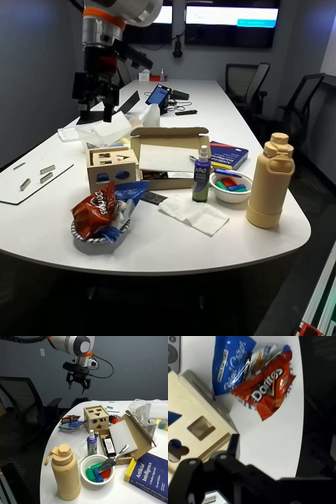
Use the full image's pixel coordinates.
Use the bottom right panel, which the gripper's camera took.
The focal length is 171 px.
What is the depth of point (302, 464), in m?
1.548
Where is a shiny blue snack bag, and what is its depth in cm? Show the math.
Pixel: (229, 366)
Endpoints: (212, 363), (244, 367)
Apparent span = √((244 − 212)² + (367 − 363)²) = 32 px
Real span ≈ 6.1 cm
Depth = focal length × real span / apparent span = 171 × 6.1 / 32 = 32.6 cm
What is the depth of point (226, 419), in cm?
32.0
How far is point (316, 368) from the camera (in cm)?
131.4
